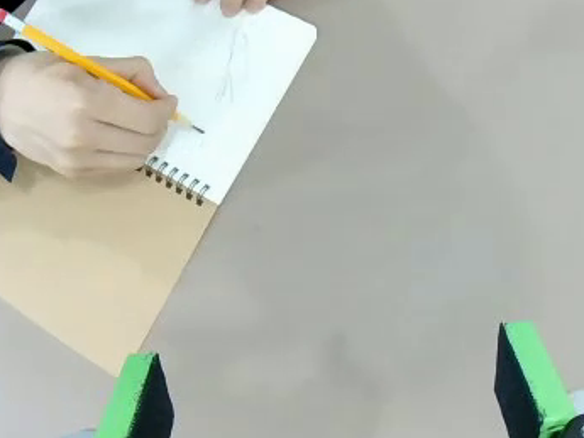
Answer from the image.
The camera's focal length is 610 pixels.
### Using depth, how far is the yellow pencil at x=82, y=63 from the spiral-bound notebook at x=227, y=51? Give it in cm. A rough figure will do.
Around 11 cm.

### Using depth, how far is pixel x=439, y=71 from pixel x=571, y=198? Give it in cm. A rough figure will do.
Around 13 cm.

### Using depth, how far is pixel x=158, y=259 from pixel x=225, y=141? Give it in cm. A rough figure will do.
Around 9 cm.

### Using depth, how far is pixel x=71, y=350 from pixel x=347, y=284? Give it in cm. A rough figure will do.
Around 20 cm.

